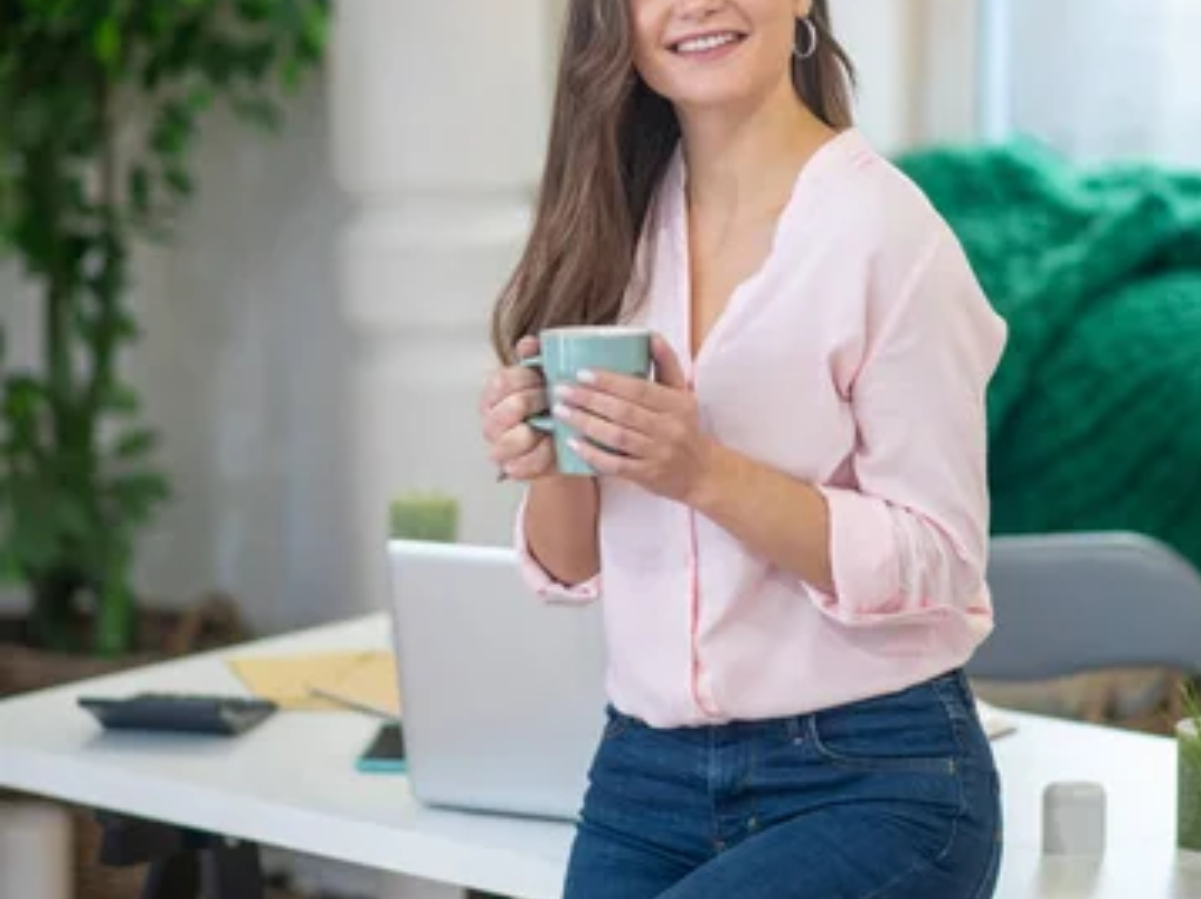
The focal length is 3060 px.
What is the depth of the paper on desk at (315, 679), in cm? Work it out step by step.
Edges: (235, 676), (397, 677)
Physical size ≈ 16.3 cm
Size in the image = √((397 − 235)² + (677 − 676)²) = 162 px
Distance = focal length × physical size / size in the image = 3060 × 16.3 / 162 = 307.9 cm
